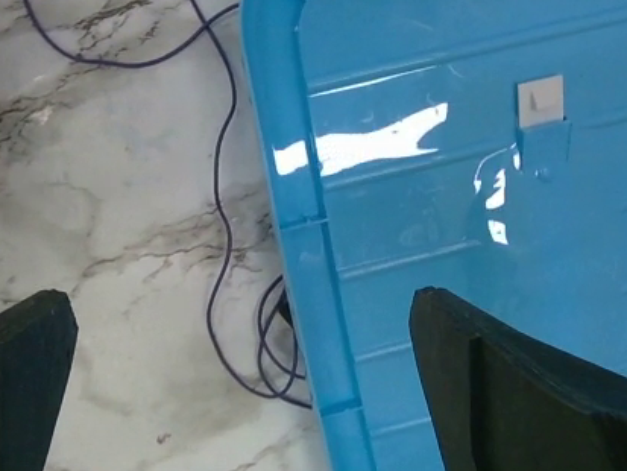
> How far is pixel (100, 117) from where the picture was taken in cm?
Approx. 25.6 centimeters.
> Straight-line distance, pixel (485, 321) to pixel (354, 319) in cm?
Approx. 15.4 centimeters.
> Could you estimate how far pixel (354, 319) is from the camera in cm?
Approx. 27.1 centimeters.
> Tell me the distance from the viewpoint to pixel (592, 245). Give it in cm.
Approx. 27.8 centimeters.
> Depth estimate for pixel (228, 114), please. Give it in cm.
Approx. 26.7 centimeters.
